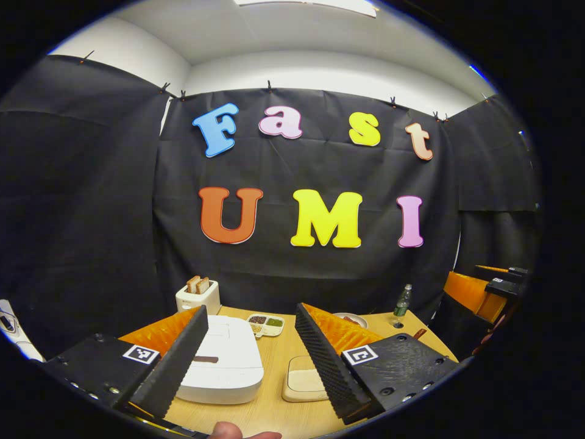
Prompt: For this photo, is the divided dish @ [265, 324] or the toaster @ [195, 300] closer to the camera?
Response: The toaster

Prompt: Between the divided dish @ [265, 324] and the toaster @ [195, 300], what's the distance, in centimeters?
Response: 29.6 cm

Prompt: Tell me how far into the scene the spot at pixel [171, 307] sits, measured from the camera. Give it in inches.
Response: 31.6 in

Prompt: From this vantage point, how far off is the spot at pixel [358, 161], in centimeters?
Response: 87.7 cm

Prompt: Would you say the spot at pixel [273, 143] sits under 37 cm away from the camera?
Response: Nope

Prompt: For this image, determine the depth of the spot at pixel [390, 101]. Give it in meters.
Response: 0.869 m

